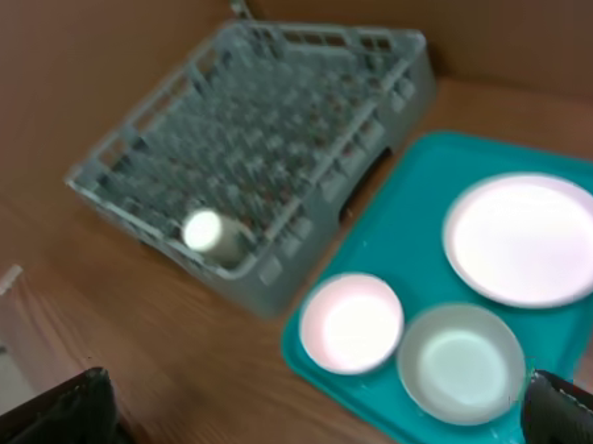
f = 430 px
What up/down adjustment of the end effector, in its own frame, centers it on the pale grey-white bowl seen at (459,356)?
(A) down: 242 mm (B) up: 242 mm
(A) down: 242 mm
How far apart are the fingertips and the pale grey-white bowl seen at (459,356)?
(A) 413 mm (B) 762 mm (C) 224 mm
(A) 413 mm
